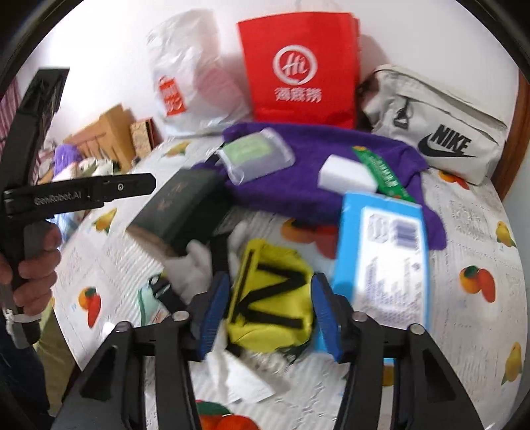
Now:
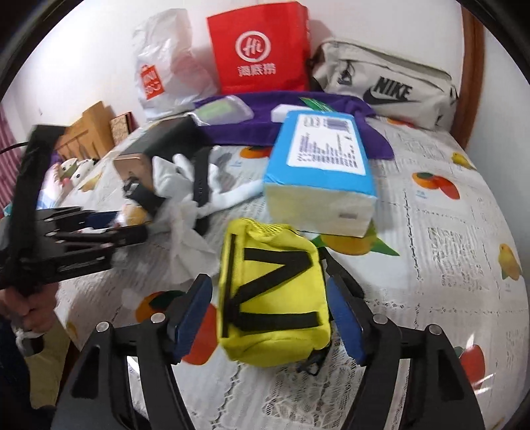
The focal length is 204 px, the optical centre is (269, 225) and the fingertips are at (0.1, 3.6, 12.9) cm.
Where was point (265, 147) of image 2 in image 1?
[311, 224]
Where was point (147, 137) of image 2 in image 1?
[167, 204]
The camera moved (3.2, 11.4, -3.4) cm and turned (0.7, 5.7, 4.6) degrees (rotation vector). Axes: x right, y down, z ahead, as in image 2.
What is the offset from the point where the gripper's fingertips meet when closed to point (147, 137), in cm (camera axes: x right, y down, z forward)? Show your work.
Match in image 1: (167, 204)
Lens distortion: too large to triangulate
Depth ≈ 23.7 cm
Right of the camera ≈ -17.6 cm
Down from the camera ≈ -12.7 cm
Offset = (right, down, depth) - fingertips = (-17.6, -12.7, 23.7) - (0.1, 3.6, 12.9) = (-17.7, -16.3, 10.8) cm
Is that point where the fingertips would close? no
